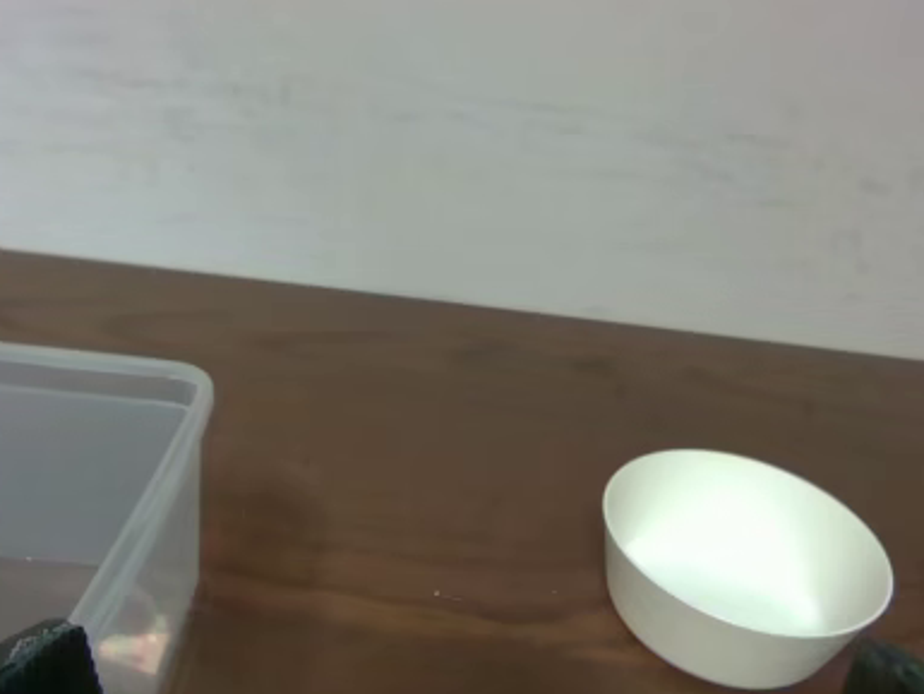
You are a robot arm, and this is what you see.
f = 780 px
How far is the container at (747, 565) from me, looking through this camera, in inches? 14.6
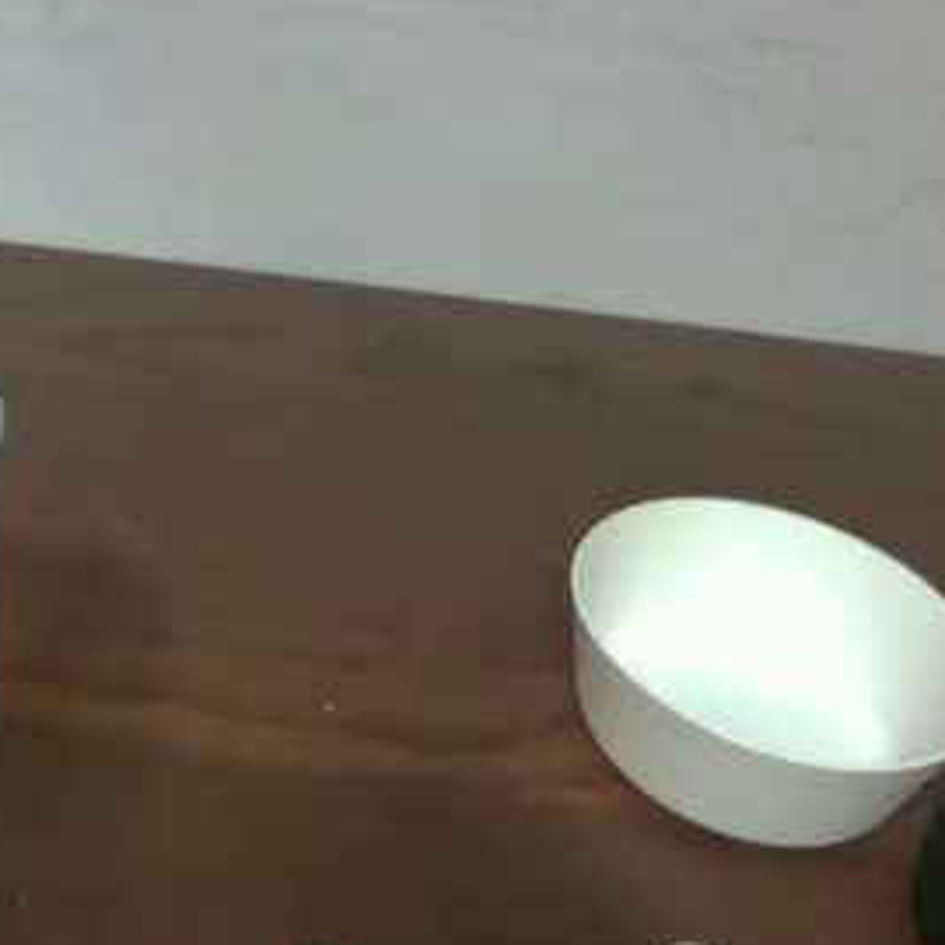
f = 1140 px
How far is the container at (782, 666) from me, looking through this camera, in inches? 14.6
